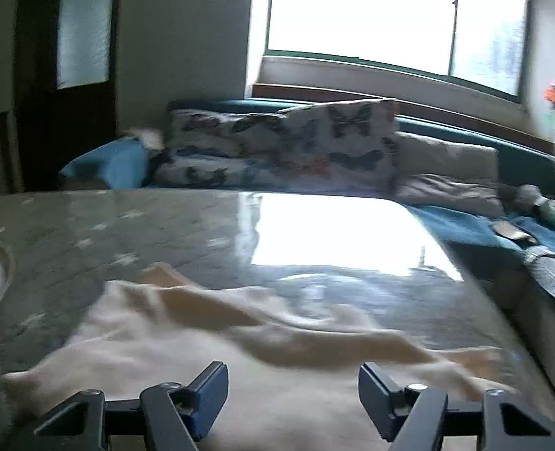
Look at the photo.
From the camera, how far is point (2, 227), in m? Around 0.41 meters.
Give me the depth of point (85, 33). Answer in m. Around 2.11 meters.
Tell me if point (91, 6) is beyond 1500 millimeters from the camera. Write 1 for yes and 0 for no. 1
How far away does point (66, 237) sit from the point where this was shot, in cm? Around 38 centimeters.
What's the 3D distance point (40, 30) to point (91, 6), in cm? Around 41 centimeters.
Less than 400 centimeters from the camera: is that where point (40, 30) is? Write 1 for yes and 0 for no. 1
